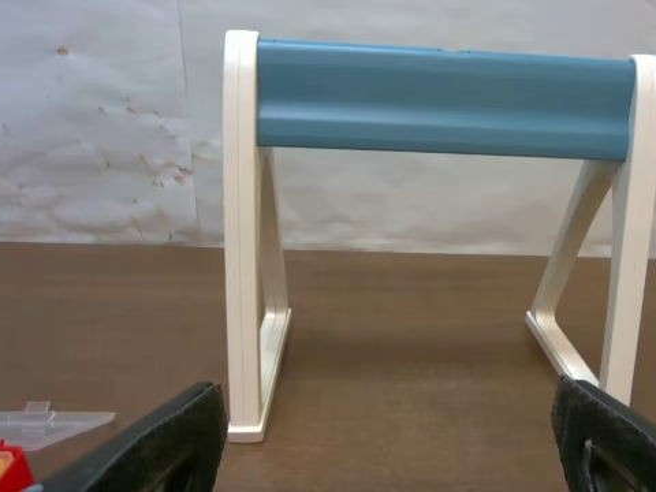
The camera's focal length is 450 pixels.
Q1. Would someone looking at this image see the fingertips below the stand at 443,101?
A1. yes

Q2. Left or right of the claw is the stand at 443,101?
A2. right

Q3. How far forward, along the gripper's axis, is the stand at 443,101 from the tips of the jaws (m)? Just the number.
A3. 0.246

